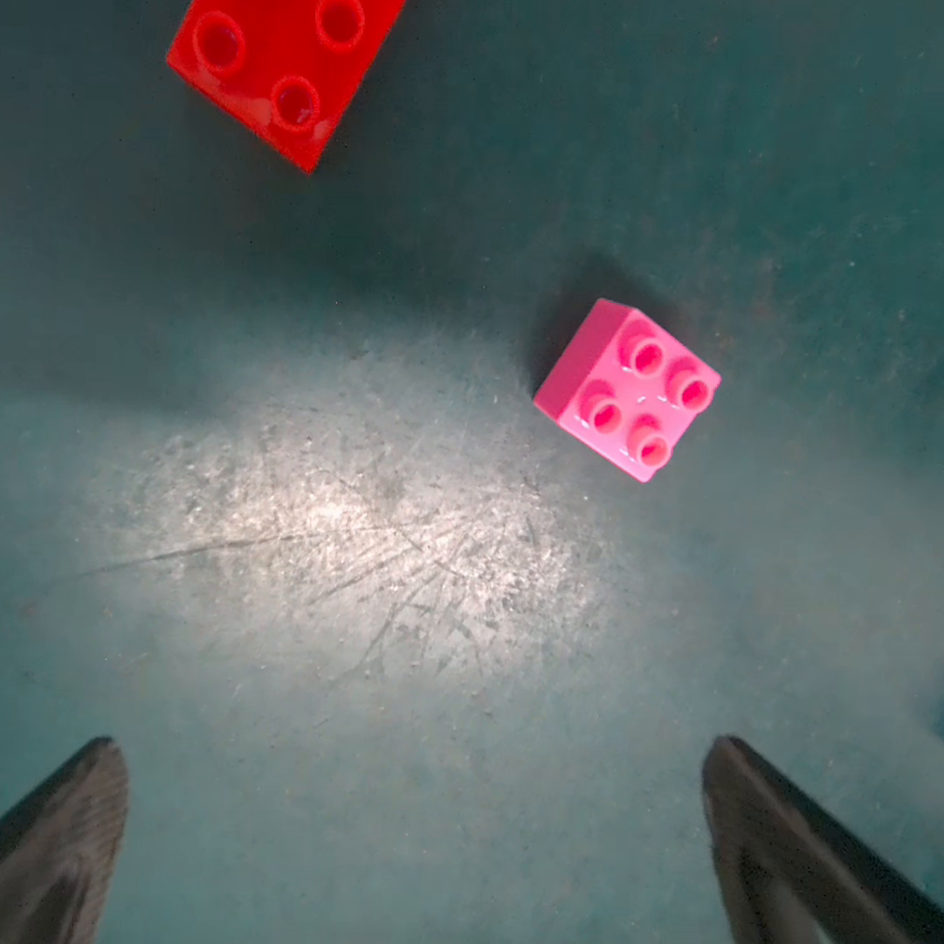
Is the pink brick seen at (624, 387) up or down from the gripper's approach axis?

Up.

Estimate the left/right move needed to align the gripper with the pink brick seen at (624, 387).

Right: 5 cm.

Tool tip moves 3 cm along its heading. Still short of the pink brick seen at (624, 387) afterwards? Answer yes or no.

Yes.

